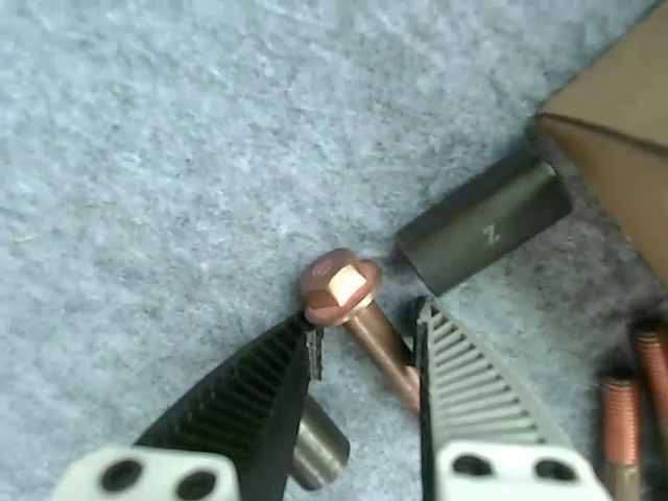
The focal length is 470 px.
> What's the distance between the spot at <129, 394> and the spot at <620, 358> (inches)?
5.2 inches.
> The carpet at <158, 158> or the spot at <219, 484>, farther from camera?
The carpet at <158, 158>.
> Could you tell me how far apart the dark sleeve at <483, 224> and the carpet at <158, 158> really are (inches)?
2.9 inches.
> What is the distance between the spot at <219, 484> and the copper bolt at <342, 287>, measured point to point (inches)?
1.8 inches.
